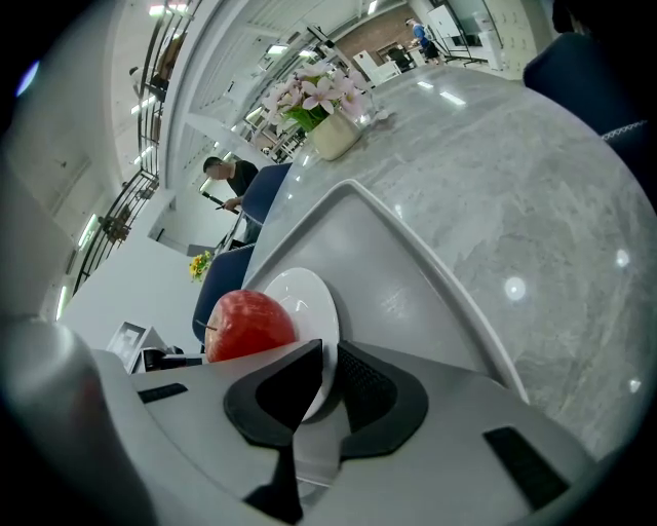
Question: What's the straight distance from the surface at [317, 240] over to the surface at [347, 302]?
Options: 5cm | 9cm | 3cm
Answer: 9cm

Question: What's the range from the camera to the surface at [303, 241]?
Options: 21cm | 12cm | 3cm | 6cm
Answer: 21cm

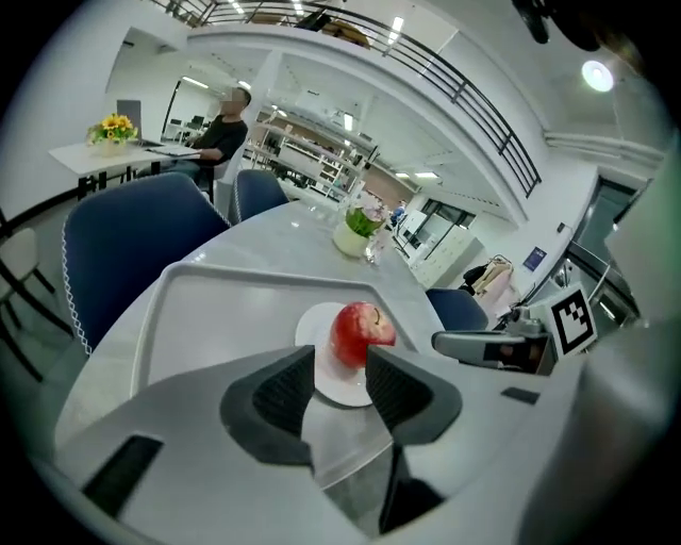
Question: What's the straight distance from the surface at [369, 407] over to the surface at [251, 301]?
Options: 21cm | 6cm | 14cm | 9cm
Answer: 21cm

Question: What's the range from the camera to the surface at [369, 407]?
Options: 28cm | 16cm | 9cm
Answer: 16cm

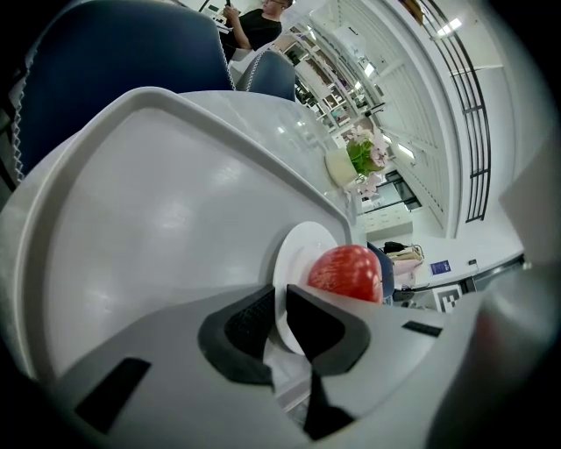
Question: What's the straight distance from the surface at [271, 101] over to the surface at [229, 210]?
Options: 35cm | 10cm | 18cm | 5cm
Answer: 35cm

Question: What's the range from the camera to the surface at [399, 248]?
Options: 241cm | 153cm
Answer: 241cm

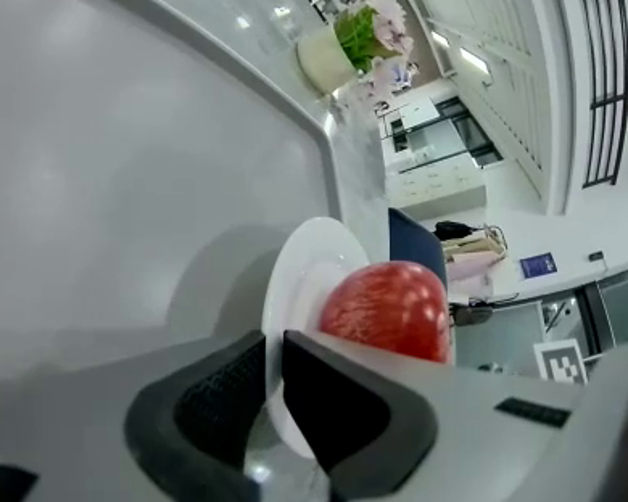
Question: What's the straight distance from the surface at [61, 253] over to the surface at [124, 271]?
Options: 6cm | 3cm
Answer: 3cm

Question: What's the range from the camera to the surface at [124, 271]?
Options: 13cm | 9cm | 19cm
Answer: 9cm

